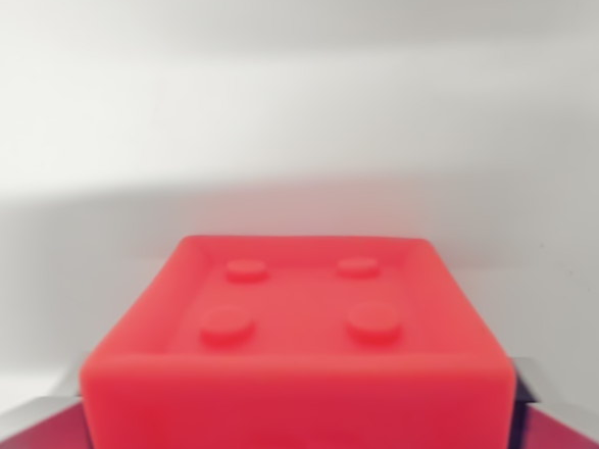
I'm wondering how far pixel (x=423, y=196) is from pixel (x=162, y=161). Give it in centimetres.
5.6 centimetres.
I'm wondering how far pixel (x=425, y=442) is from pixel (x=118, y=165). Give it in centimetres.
8.0 centimetres.
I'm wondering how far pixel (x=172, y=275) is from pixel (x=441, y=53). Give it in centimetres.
6.7 centimetres.
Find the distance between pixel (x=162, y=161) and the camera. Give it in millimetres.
111 millimetres.
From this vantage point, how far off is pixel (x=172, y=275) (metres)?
0.097 metres.
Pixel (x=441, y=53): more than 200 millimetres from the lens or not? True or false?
False.
